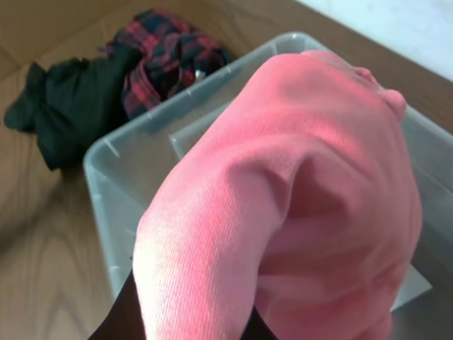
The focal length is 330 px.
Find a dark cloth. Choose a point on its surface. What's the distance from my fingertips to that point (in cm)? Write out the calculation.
Where the fingertips would meet: pixel (185, 283), depth ≈ 9.5 cm
Dark cloth: pixel (65, 109), depth ≈ 60.1 cm
Ahead = object depth - fingertip depth = 60.1 - 9.5 = 50.6 cm
Right of the fingertips ≈ -22.0 cm
Down from the fingertips ≈ -13.2 cm
Straight-line distance = sqrt(ahead^2 + right^2 + down^2) = sqrt(50.6^2 + (-22.0)^2 + (-13.2)^2) = 56.7 cm
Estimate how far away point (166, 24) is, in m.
0.64
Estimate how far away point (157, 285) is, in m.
0.07
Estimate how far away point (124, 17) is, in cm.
84.2
